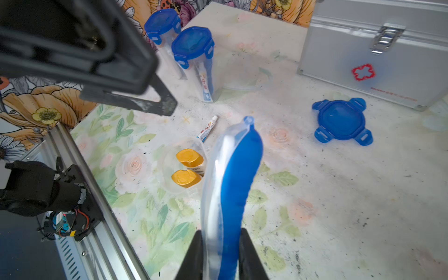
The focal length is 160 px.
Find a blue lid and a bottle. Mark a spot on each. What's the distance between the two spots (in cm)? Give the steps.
Blue lid: pixel (341, 120), depth: about 33.1 cm
Bottle: pixel (189, 156), depth: about 24.6 cm
Difference in the image plane: about 31.3 cm
Depth difference = 33.1 - 24.6 = 8.5 cm
Distance = sqrt(difference in the image plane^2 + depth difference^2) = sqrt(31.3^2 + 8.5^2) = 32.4 cm
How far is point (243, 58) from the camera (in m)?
0.47
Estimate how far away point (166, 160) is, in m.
0.40
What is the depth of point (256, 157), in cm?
7.4
